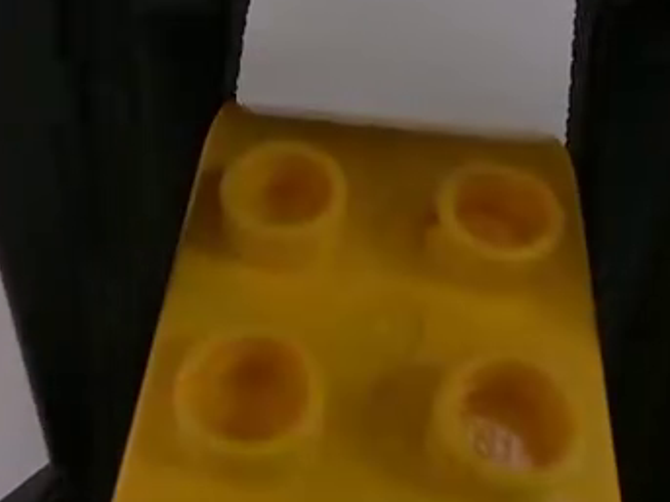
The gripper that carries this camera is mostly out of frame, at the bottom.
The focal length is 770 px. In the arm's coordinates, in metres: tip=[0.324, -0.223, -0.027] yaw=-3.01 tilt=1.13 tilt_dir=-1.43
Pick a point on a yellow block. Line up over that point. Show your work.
Yellow block: at (391, 415)
Spot straight below the gripper: (325, 500)
Gap right in the picture ~ 0.005 m
Gap up in the picture ~ -0.010 m, after correcting for the viewing angle (in raw pixels, the point is above the landing spot)
Picture right, in the arm's axes = (cos(yaw), sin(yaw)) = (cos(-3.01), sin(-3.01)) = (-0.991, -0.131)
Picture up, in the arm's axes = (-sin(yaw), cos(yaw)) = (0.131, -0.991)
Move = gap right * picture right + gap up * picture up = 0.005 * (-0.991, -0.131) + (-0.010) * (0.131, -0.991) = (-0.006, 0.009) m
Target = tip + move = (0.324, -0.223) + (-0.006, 0.009) = (0.318, -0.214) m
Length of the move = sqrt((-0.006)**2 + 0.009**2) = 0.011 m
Already lined up (within 0.02 m)? 0.011 < 0.02, so yes
